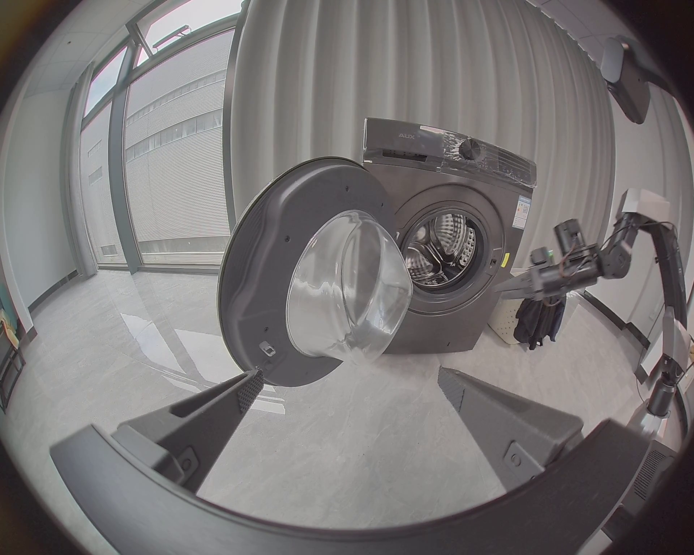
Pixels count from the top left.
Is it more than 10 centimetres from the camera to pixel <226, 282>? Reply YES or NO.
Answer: YES
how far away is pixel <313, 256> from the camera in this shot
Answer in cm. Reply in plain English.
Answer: From the viewpoint of this photo, pixel <313, 256> is 25.5 centimetres away.
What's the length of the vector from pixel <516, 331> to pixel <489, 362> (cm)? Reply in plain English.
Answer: Going straight from pixel <516, 331> to pixel <489, 362> covers 20.6 centimetres.
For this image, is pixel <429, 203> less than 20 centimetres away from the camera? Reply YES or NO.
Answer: NO
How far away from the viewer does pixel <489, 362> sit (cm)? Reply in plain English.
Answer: The z-distance from the camera to pixel <489, 362> is 71.4 centimetres.
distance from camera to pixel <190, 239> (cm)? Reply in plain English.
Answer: From where the picture was taken, pixel <190, 239> is about 125.3 centimetres away.
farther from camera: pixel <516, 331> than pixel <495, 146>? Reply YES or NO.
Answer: YES
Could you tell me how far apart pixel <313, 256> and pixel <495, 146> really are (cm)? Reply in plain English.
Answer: The Euclidean distance from pixel <313, 256> to pixel <495, 146> measures 61.6 centimetres.
